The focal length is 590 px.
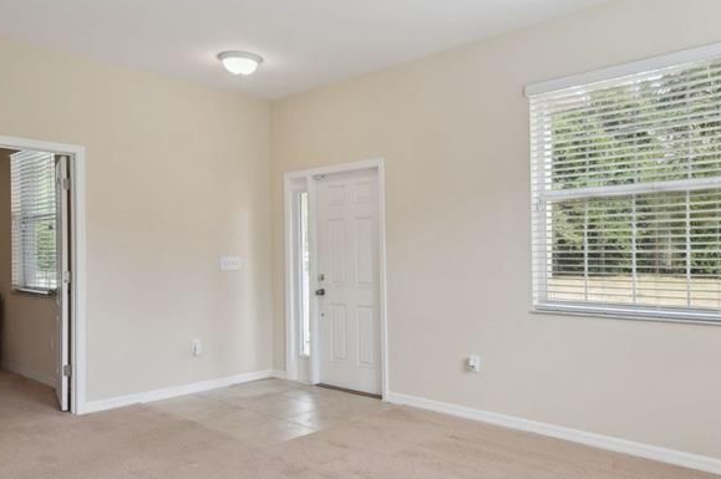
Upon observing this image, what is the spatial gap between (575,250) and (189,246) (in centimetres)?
338

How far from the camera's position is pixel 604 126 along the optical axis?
11.7 ft

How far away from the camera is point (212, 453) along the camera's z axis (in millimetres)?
3692

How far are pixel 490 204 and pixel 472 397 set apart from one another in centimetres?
142

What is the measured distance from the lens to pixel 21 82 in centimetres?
453

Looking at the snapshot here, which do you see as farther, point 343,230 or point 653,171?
point 343,230

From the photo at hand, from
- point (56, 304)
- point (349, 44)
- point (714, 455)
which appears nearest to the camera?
point (714, 455)

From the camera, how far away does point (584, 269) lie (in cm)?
366

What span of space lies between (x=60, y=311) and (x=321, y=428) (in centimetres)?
234

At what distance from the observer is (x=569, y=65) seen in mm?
3721

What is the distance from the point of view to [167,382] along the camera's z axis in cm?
521

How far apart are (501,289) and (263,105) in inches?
128

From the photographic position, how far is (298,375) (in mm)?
5740

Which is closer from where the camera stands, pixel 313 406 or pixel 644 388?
pixel 644 388

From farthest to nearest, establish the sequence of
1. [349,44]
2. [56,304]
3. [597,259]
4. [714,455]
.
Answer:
[56,304] → [349,44] → [597,259] → [714,455]

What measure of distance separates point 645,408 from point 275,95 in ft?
14.0

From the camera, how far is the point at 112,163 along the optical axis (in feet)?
16.3

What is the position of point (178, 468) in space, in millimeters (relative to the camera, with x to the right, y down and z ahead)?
(-1040, 1329, 3456)

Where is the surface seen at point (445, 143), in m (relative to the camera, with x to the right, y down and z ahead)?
(0.65, -0.73, 4.45)

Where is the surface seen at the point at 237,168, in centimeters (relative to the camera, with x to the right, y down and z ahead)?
(-116, -68, 578)

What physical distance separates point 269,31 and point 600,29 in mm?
2194

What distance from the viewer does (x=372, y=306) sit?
5.10m
